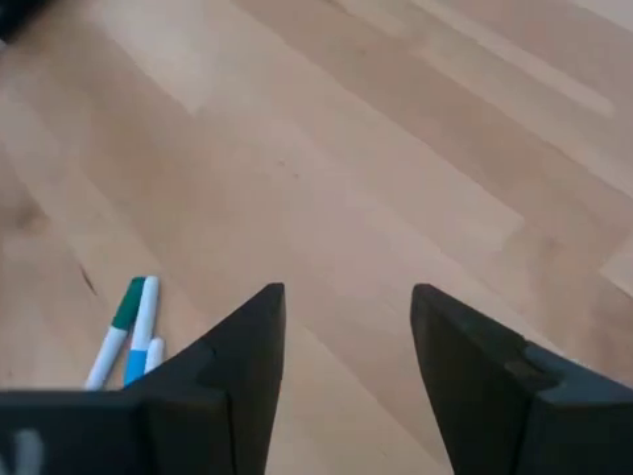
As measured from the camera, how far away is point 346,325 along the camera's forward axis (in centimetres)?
26.9

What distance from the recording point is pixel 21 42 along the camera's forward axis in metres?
0.417

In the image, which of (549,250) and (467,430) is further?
(549,250)

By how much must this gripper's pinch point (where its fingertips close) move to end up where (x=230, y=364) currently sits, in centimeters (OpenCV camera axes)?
(-2.2, 0.1, -4.5)

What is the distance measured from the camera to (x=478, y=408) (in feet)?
0.245

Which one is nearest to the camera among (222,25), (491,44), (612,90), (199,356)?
(199,356)

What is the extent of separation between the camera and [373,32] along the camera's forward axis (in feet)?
1.075

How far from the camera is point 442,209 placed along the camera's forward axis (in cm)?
27.7

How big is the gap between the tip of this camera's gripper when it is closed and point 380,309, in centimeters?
16.3

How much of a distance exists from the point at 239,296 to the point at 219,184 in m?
0.088

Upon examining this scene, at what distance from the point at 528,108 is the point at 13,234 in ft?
1.336

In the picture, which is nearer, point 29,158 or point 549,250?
point 549,250

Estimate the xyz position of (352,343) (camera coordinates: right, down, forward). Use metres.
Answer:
(0.023, 0.066, 0.265)

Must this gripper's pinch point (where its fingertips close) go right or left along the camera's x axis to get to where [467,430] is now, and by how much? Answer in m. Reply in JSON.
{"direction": "right", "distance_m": 0.019}

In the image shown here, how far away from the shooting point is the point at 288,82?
1.089 ft

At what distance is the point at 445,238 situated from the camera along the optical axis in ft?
0.890

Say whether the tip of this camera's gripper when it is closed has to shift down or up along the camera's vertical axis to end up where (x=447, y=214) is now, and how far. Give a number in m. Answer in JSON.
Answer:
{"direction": "up", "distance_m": 0.033}

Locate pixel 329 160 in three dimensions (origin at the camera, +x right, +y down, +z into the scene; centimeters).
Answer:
(0.9, -5.5, 30.5)

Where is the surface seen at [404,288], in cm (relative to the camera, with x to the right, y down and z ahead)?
(5.5, 3.2, 26.8)

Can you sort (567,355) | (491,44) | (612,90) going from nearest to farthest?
(567,355)
(612,90)
(491,44)

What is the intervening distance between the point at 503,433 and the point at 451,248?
210 mm

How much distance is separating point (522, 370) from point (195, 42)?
14.94 inches

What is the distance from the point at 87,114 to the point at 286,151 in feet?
0.632

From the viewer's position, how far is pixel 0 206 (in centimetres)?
36.1

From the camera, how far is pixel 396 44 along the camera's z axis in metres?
0.320

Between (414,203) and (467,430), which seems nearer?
(467,430)

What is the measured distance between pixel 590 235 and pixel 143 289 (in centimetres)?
29.1
